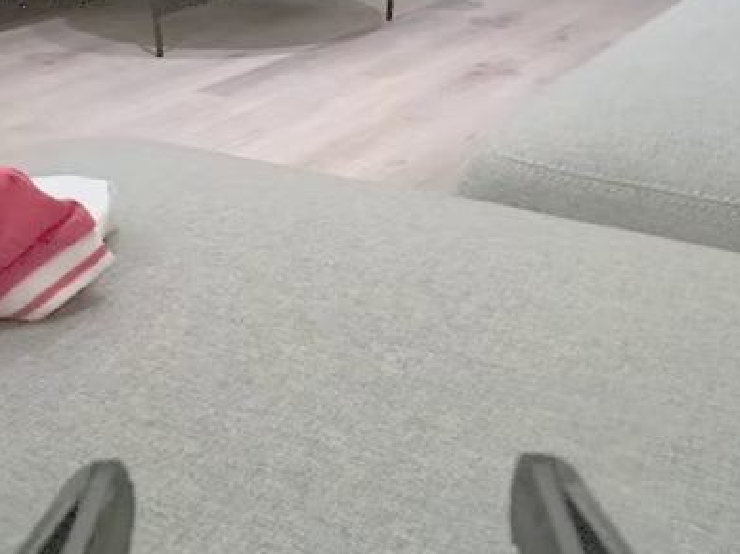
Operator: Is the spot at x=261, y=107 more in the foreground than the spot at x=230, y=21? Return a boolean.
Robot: True
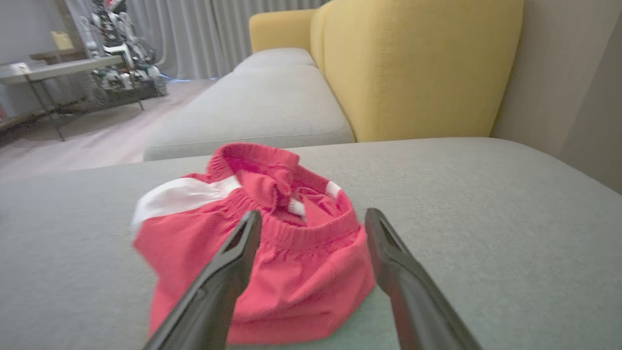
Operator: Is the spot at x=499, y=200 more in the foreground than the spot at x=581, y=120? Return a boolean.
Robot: True
